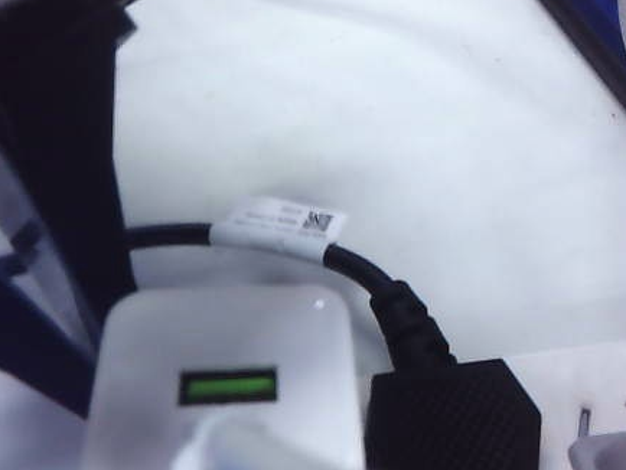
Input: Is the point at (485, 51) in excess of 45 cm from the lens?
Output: no
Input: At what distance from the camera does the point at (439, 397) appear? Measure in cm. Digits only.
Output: 14.2
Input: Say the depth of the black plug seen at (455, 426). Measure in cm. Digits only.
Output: 13.8
